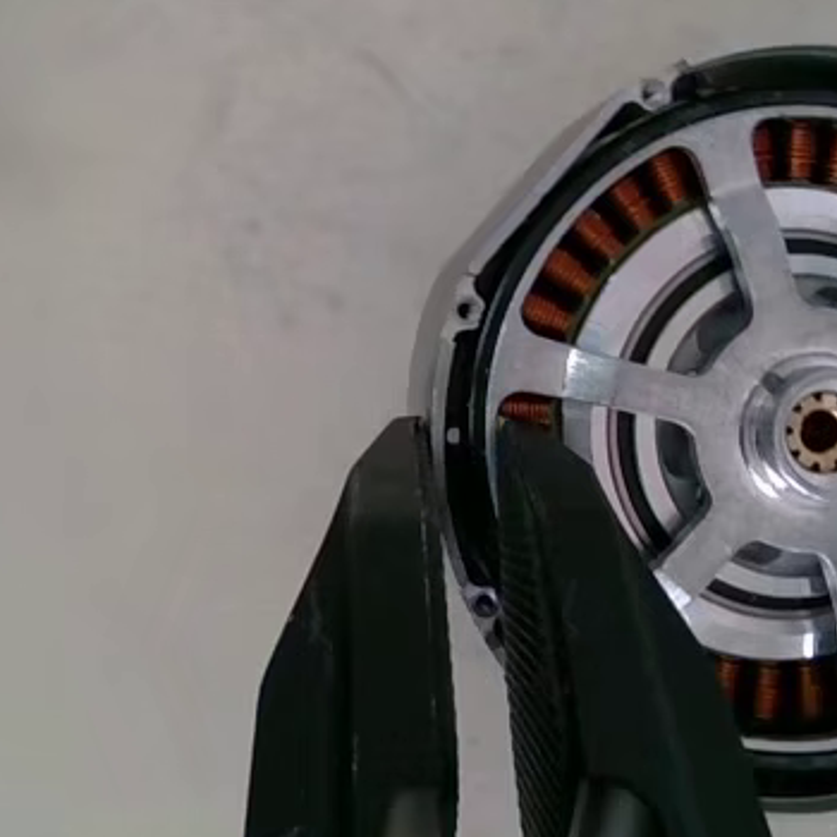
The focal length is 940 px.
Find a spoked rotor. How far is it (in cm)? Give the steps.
Location: (828, 436)
Opposite edges: (773, 51), (773, 795)
Size in the image = 795 - 51 = 744 px
Real size ~ 7.7 cm
Distance from the camera = focal length * real size / size in the image = 940 * 7.7 / 744 = 9.7 cm
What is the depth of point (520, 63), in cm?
19.7
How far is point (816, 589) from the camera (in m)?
0.098
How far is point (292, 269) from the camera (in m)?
0.182
